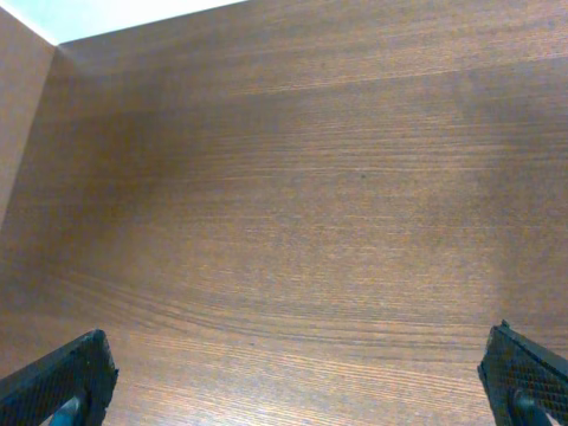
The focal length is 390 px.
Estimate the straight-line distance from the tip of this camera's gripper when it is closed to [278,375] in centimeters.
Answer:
28.5

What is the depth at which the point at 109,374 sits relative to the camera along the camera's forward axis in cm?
9.6

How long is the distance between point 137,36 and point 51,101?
0.176 metres

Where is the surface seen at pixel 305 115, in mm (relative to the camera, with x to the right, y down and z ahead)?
(25, -108, 424)

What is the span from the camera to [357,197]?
0.374 metres

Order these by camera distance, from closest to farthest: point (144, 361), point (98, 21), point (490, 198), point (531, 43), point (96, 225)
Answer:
point (490, 198)
point (531, 43)
point (144, 361)
point (96, 225)
point (98, 21)

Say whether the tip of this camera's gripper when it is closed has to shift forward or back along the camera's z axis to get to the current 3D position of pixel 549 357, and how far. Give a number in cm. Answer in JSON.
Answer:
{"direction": "back", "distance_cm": 2.2}

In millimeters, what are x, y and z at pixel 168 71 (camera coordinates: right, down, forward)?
(-157, -193, 530)

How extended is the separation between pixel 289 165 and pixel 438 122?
156 mm

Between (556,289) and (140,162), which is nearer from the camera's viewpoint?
(556,289)

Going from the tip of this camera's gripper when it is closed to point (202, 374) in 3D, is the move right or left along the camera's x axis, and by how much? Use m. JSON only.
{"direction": "left", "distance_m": 0.084}

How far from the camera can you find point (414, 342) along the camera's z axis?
31.8cm

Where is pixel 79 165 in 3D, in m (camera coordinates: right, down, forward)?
(-0.284, -0.067, 0.547)

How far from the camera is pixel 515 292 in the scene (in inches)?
11.76

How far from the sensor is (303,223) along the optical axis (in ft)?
1.275

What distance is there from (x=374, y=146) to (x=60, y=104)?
497 millimetres

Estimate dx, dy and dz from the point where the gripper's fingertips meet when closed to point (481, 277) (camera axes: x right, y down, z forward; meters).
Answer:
(0.161, 0.020, 0.216)

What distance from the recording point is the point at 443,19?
39.2cm

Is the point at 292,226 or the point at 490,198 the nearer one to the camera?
the point at 490,198

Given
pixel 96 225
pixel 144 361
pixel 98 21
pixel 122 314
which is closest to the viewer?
pixel 144 361

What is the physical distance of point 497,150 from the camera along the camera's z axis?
0.334 metres

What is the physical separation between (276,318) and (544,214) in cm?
25.3

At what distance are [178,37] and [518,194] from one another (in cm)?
47.4

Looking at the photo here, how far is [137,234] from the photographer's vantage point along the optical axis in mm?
469

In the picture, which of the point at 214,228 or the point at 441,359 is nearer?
the point at 441,359

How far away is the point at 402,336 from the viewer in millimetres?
323

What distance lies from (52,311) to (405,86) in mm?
495
